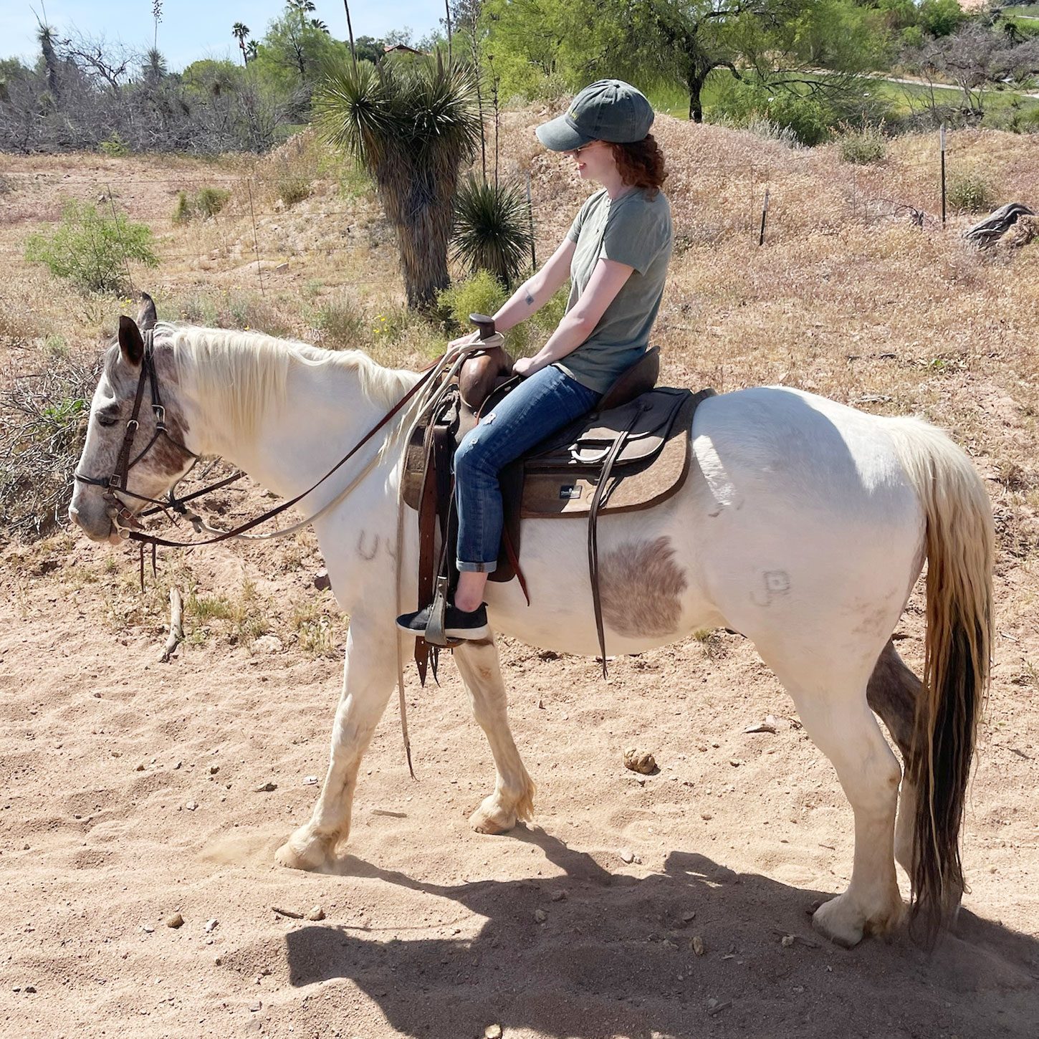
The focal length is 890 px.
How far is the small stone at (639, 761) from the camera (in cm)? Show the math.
Opposite edges: (623, 756), (658, 766)
Actual span ≈ 18.5 cm
Apparent span = sqrt((658 - 623)^2 + (766 - 756)^2) = 36 px
Distance from the camera = focal length * actual span / apparent span = 890 * 18.5 / 36 = 457.4 cm
